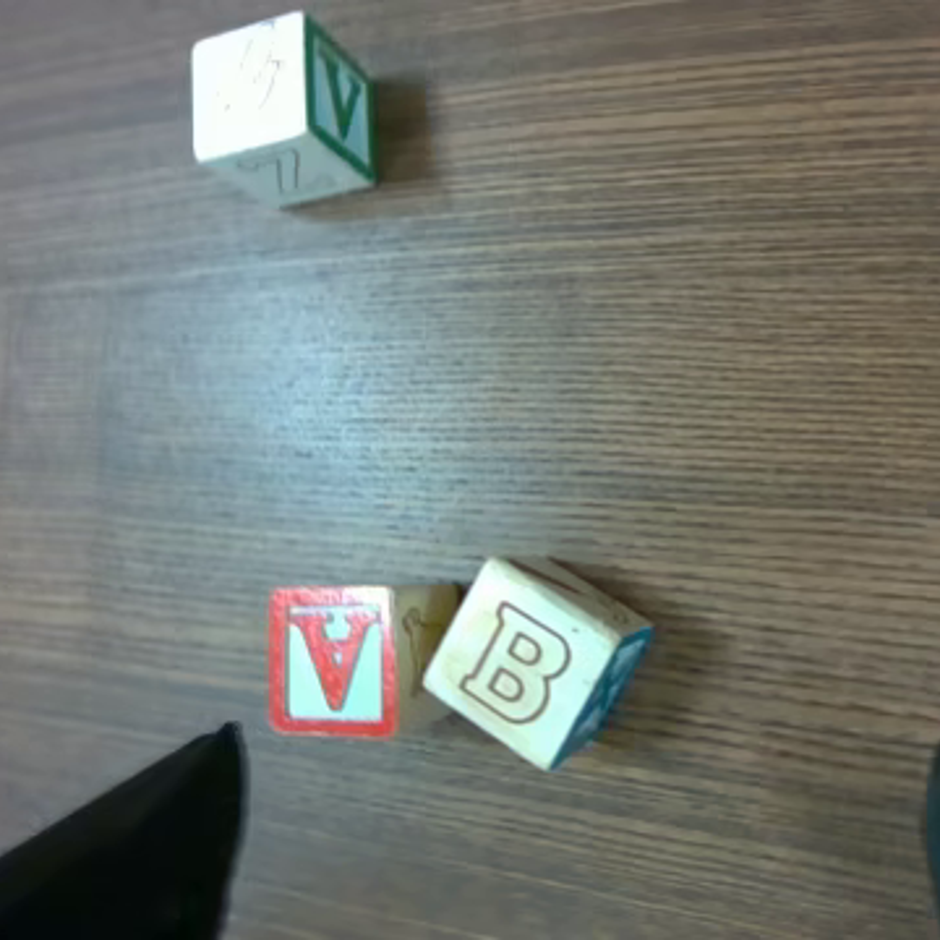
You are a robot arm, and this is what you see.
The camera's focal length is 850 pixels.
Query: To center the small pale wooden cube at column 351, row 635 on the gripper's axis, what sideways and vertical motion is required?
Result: left 4.7 centimetres; down 3.0 centimetres
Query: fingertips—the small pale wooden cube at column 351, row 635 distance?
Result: 8.8 centimetres
